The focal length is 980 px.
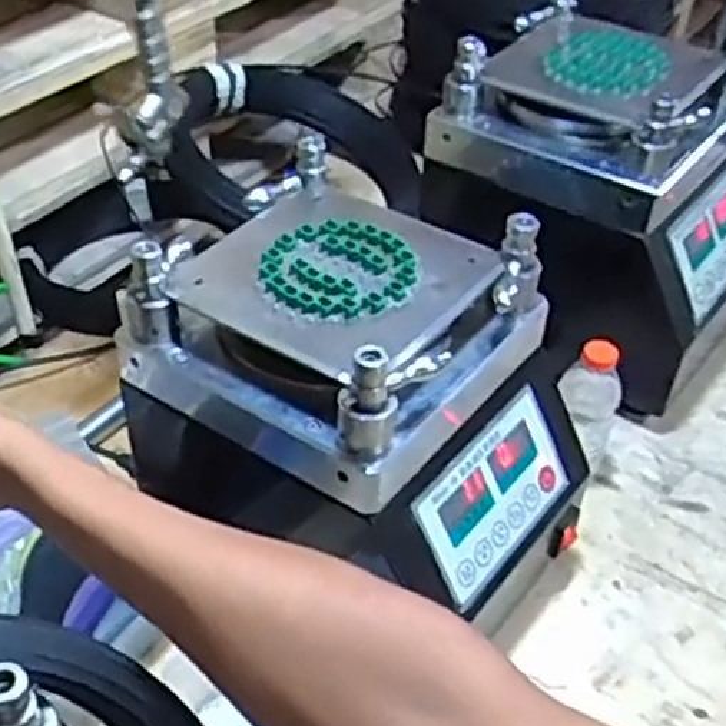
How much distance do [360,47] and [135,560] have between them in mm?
1197

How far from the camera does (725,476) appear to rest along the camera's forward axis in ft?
3.00

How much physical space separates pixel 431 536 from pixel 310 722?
26.7 centimetres

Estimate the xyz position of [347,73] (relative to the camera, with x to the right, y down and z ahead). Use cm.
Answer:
(-2.5, -40.6, 142.3)

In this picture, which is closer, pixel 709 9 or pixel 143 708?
pixel 143 708

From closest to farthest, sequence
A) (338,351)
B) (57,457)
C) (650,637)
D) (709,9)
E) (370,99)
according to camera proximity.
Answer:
(57,457), (338,351), (650,637), (370,99), (709,9)

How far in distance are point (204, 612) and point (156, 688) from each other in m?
0.07

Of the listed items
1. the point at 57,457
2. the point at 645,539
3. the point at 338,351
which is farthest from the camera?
the point at 645,539

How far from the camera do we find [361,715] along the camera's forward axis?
1.191ft

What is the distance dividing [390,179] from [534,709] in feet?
3.29

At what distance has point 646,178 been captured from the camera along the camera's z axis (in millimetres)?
823

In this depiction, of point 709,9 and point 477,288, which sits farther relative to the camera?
point 709,9

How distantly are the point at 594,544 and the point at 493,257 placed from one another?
12.11 inches

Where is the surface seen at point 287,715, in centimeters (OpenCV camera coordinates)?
(-3.0, 14.1, 38.1)

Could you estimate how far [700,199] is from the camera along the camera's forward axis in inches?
35.32

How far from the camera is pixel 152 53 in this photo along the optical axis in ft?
2.46

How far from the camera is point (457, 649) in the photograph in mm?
364

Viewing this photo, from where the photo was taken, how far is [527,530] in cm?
70.5

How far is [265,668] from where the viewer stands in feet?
1.25

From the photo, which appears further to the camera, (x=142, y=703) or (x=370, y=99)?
(x=370, y=99)

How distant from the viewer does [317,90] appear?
127.2cm

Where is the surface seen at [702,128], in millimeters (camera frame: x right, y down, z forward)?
(276, -190, 847)

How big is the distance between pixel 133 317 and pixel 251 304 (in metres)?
0.08
